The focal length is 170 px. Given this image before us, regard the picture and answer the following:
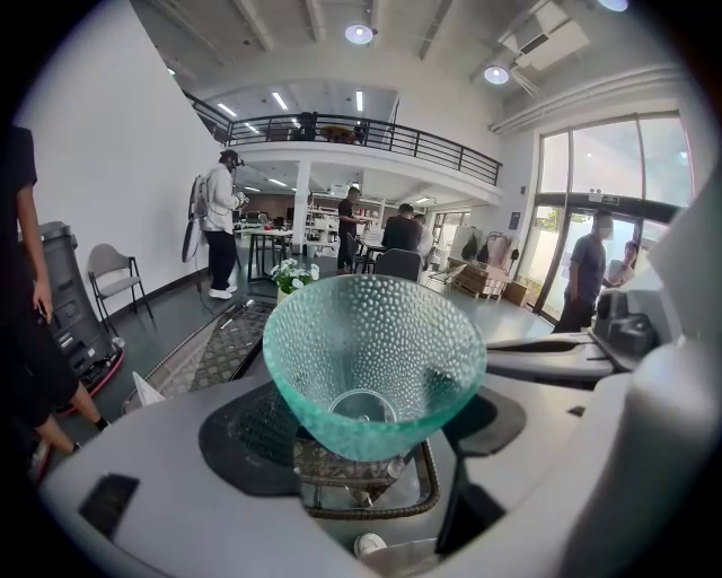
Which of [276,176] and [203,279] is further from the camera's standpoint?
[276,176]

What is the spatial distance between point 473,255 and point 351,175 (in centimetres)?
410.5

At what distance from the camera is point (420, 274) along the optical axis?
155.3 cm

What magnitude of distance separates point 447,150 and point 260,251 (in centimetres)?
502.7

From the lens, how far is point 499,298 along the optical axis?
129.14 inches

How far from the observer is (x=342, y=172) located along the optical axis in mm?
3983

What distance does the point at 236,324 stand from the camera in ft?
1.516

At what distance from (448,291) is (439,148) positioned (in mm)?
3670

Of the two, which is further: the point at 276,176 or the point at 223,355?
the point at 276,176

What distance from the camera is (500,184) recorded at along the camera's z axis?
3.586m

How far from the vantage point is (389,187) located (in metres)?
4.619

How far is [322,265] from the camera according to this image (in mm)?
3434

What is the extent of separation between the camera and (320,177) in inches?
171.25

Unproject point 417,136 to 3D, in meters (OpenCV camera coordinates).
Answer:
(1.374, -3.805, 3.293)

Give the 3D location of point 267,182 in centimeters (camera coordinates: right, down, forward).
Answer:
(-295.9, -332.6, 441.9)

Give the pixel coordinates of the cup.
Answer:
(371, 360)

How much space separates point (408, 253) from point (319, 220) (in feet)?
10.672

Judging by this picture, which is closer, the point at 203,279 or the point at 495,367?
the point at 495,367
